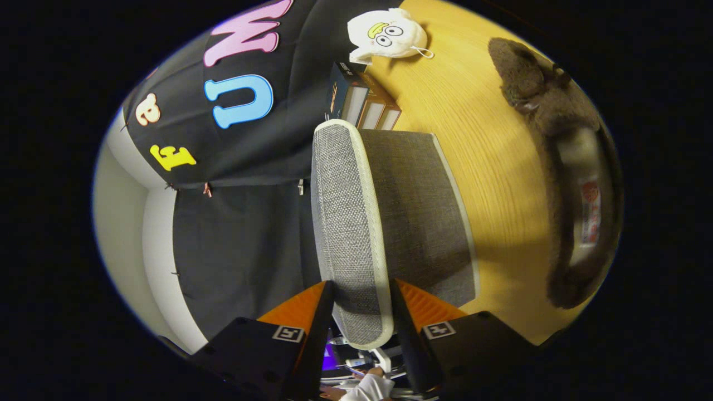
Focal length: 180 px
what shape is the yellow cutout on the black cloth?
a letter f
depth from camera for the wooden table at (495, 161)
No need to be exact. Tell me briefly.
I'd say 16cm.
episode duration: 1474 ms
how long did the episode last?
the episode lasted 1474 ms.
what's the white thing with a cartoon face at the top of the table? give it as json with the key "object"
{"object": "soft toy or pouch"}
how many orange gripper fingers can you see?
two
